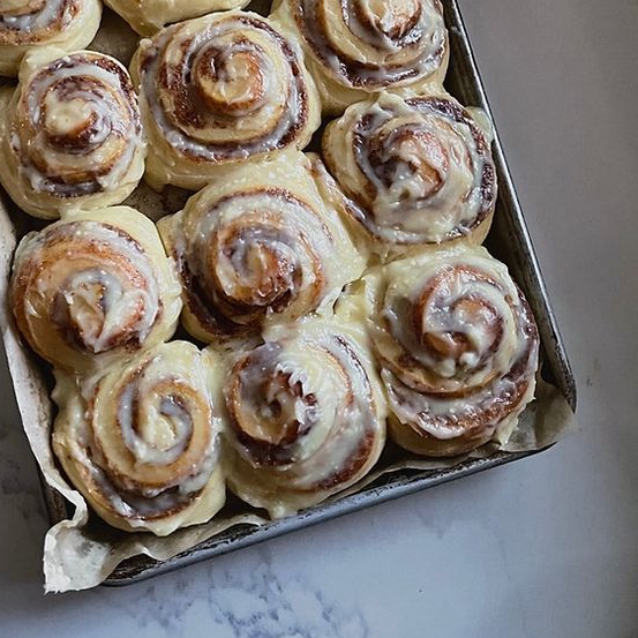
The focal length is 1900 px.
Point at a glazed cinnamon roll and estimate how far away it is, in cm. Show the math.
Location: (449, 346)
Opposite edges: (421, 249), (477, 445)
Span in the image = √((477 − 421)² + (445 − 249)²) = 204 px
Real span ≈ 9.4 cm
Depth = focal length × real span / span in the image = 1900 × 9.4 / 204 = 87.5 cm
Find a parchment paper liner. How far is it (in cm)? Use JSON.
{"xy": [6, 231], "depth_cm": 89.9}
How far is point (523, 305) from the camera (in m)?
0.895
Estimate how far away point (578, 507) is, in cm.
94.2
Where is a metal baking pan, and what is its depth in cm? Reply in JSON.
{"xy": [462, 81], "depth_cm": 93.3}
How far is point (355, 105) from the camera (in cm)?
91.1
